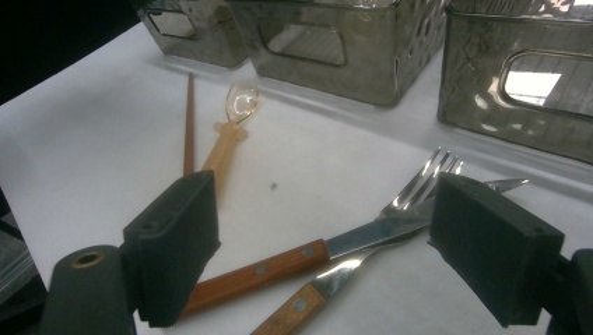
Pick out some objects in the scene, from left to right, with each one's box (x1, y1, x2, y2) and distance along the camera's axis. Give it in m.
1. transparent gray plastic basket: [130, 0, 248, 68], 0.305 m
2. brown wooden chopstick: [183, 73, 194, 176], 0.278 m
3. transparent gray plastic basket: [228, 0, 445, 106], 0.197 m
4. transparent gray plastic basket: [438, 0, 593, 163], 0.164 m

